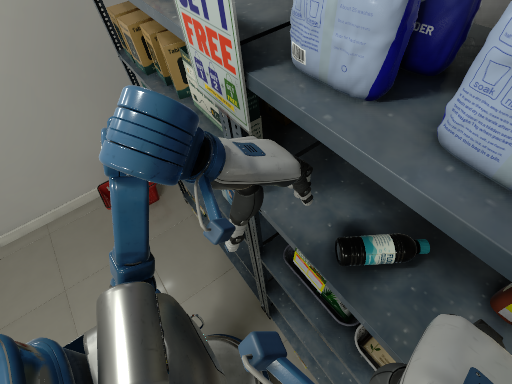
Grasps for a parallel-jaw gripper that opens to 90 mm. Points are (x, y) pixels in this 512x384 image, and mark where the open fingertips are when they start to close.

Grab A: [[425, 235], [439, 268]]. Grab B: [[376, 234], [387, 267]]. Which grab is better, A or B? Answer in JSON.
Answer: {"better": "B", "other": "slips"}

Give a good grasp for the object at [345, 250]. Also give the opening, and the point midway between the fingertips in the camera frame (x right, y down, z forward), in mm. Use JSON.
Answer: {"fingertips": [[377, 234], [388, 266]], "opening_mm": 81, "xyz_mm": [290, 133, 652]}

